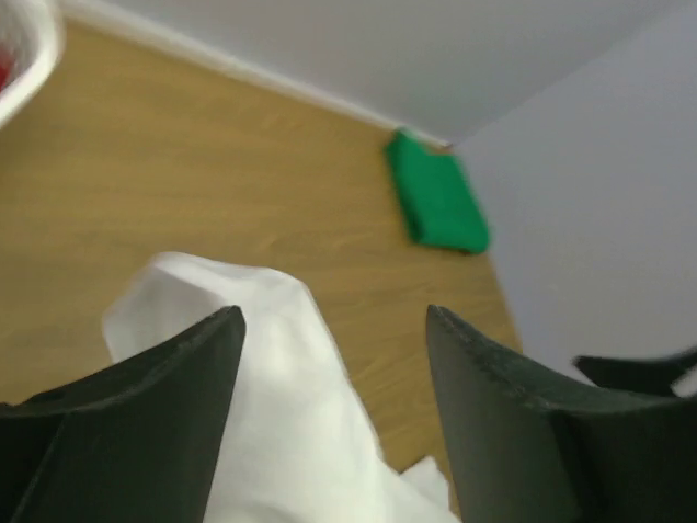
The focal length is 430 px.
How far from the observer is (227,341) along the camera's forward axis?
13.0 centimetres

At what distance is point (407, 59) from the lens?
2.078 feet

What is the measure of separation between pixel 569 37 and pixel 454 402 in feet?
2.402

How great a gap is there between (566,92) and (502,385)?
34.94 inches

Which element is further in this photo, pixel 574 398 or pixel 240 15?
pixel 240 15

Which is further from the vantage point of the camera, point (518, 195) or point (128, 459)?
point (518, 195)

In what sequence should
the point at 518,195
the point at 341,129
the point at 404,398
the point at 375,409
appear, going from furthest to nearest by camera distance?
the point at 518,195 → the point at 341,129 → the point at 404,398 → the point at 375,409

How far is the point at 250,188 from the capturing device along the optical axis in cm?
41.2

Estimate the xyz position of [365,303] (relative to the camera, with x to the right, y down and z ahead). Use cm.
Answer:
(1.9, 4.6, 47.6)

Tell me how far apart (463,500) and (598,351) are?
810 millimetres

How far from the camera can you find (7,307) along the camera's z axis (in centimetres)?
25.6

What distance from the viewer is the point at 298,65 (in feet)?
1.871

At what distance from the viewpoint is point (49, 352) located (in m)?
0.264

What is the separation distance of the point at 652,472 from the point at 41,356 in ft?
1.022

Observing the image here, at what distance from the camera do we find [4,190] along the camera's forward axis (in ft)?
0.897

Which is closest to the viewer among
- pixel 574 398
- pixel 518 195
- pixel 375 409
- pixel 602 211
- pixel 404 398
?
pixel 574 398

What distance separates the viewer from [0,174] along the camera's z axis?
274 millimetres

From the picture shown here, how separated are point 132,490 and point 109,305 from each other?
256mm

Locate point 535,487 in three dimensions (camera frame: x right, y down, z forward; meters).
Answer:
(0.029, 0.035, 0.064)

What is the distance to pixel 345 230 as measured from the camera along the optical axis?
489 millimetres

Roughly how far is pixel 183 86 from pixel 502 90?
1.931 ft

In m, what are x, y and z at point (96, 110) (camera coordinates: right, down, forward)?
(-0.195, -0.117, 0.331)

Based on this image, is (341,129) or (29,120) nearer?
(29,120)
